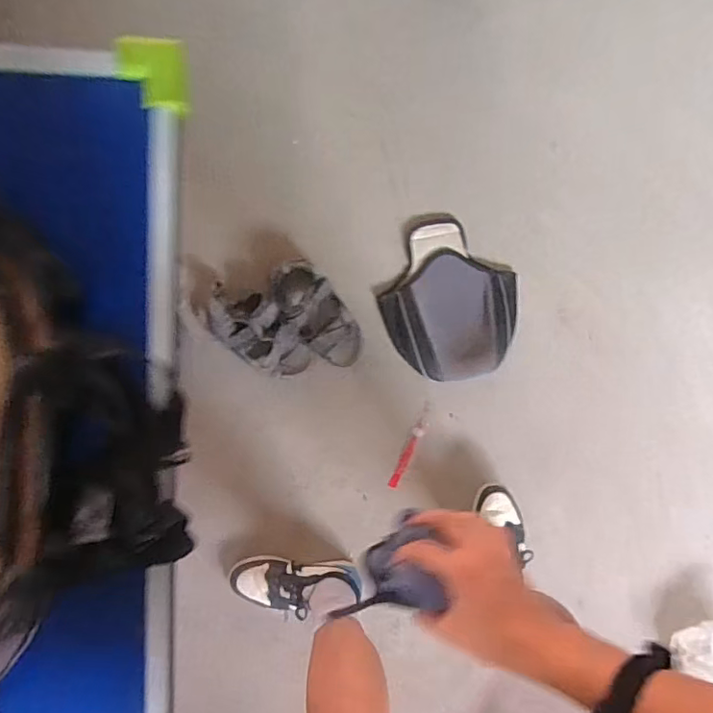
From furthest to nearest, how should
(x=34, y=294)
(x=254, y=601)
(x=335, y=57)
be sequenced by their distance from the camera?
(x=335, y=57), (x=254, y=601), (x=34, y=294)

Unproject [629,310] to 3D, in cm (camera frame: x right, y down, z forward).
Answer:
(60.3, -9.6, 130.6)

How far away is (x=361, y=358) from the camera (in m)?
1.181

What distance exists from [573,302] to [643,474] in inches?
16.31

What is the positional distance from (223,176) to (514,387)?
30.76 inches

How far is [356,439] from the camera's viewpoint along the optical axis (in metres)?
1.178

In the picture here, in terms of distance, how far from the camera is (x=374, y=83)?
1244 millimetres

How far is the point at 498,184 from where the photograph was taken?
1.319 meters

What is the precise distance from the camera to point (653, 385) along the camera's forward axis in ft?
4.258

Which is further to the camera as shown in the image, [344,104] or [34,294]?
[344,104]

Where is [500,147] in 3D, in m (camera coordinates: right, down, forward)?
(0.316, -0.467, 1.320)

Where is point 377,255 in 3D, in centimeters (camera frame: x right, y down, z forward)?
(3.9, -21.9, 123.9)

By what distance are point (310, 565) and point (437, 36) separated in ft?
3.801

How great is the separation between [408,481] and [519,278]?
50.8 centimetres

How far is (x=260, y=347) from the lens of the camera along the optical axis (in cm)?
110.8

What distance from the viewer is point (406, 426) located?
1.193 meters

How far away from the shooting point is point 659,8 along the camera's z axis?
1383mm

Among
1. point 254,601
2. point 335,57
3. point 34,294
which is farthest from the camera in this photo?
point 335,57

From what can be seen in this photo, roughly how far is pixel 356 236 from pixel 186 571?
0.798 meters

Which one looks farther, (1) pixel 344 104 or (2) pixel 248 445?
(1) pixel 344 104

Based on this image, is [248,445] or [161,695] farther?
[248,445]

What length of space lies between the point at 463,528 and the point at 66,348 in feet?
1.263

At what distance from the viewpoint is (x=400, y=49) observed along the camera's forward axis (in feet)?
4.075
